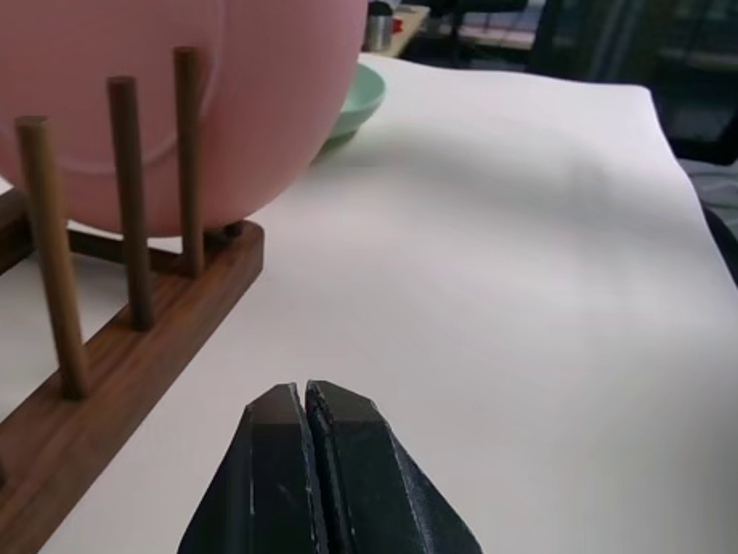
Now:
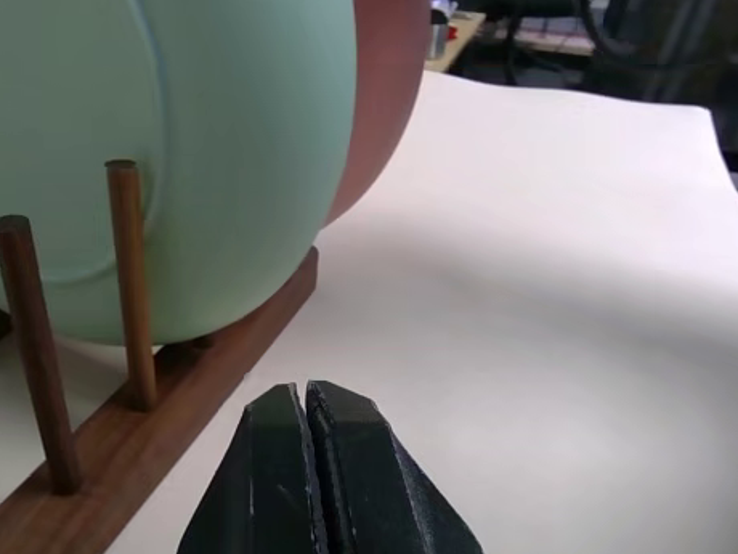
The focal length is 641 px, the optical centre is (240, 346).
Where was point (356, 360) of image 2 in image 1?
[308, 339]
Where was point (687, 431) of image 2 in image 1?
[648, 397]
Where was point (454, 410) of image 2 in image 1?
[411, 386]
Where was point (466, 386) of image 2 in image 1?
[422, 361]
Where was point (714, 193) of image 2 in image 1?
[659, 166]
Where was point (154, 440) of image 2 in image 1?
[88, 430]
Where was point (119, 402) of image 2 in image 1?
[49, 390]
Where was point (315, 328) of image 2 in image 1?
[263, 308]
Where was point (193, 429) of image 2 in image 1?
[133, 417]
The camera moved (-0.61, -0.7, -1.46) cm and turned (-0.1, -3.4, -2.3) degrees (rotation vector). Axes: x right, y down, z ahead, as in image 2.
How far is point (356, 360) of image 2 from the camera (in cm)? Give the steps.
Match in image 1: (308, 339)
Lens distortion: small
Without the rotation = (308, 339) rotated by (0.1, 3.4, 2.3) degrees = (347, 341)
Disparity in y = 341 - 360 = -19 px
Pixels from centre = 341 - 346 = -5 px
Depth = (focal length · move down - pixels from centre · move ahead) / disparity = (641 · (-0.7) - (-5) · (-1.46)) / (-19) = (-448.7 - 7.3) / (-19) = -456 / (-19) = 24.0 cm
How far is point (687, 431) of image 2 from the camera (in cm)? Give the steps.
Match in image 1: (648, 397)
Lens distortion: too large to triangulate
Depth by eye ≈ 21.9 cm
